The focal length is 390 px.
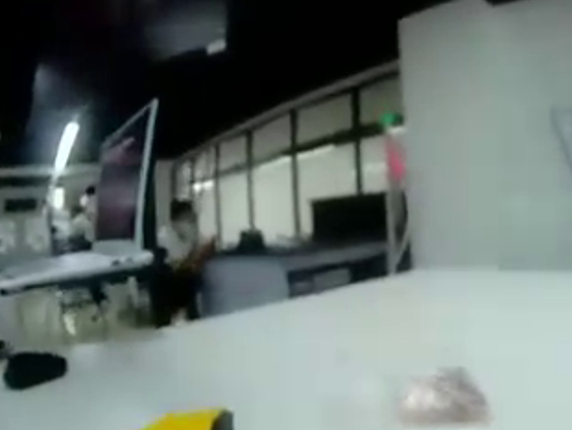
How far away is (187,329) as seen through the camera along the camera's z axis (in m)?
0.657

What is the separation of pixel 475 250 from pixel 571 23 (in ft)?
6.183

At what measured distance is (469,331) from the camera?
475 millimetres

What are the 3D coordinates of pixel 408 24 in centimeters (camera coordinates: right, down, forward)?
(91.3, -159.9, 285.5)

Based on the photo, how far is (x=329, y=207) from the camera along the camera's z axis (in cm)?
318.5

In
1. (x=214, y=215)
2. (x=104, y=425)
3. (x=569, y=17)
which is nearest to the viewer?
(x=104, y=425)

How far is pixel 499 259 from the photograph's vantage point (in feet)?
7.810

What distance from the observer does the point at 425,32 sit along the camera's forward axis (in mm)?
2760

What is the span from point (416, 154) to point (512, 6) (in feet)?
4.723

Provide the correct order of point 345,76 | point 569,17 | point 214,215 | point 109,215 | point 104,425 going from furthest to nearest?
point 214,215 > point 345,76 > point 569,17 > point 109,215 > point 104,425

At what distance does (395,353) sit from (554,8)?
296.9cm

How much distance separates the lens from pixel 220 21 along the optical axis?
21.60 inches

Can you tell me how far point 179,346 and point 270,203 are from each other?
4406 mm

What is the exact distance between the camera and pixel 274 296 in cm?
232.6

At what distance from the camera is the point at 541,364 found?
12.37 inches

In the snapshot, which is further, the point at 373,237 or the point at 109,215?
the point at 373,237

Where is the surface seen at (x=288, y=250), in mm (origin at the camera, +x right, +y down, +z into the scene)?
(17, 226, 2549)

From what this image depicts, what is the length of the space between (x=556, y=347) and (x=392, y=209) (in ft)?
8.328

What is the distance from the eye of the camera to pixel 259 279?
2.415 metres

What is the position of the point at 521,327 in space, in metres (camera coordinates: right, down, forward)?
(0.316, 0.157, 0.447)

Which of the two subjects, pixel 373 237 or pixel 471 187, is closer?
pixel 471 187

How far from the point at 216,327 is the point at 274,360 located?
223 mm

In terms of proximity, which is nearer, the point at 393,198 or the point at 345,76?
the point at 393,198
